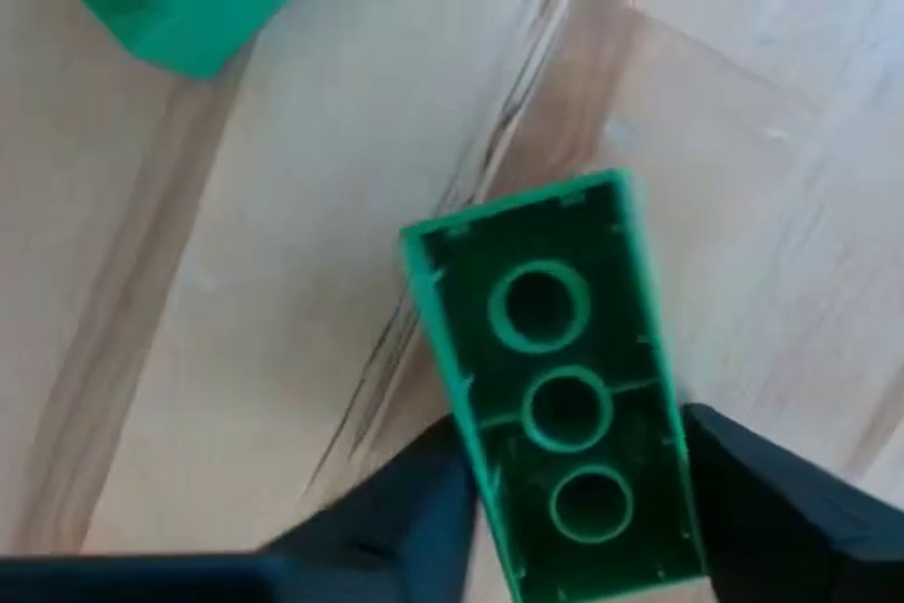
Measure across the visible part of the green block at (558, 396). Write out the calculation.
True span ≈ 3.0 cm
Edges: (458, 421), (667, 370)
Apparent span = sqrt((667 - 458)^2 + (421 - 370)^2) = 215 px
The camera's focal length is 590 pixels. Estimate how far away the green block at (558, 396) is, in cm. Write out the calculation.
Depth = focal length * true span / apparent span = 590 * 3.0 / 215 = 8.2 cm
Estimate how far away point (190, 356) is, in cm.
10.7
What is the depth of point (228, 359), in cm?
10.7
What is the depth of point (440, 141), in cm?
9.9
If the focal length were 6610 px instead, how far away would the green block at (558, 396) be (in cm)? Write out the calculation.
Depth = focal length * true span / apparent span = 6610 * 3.0 / 215 = 92.2 cm
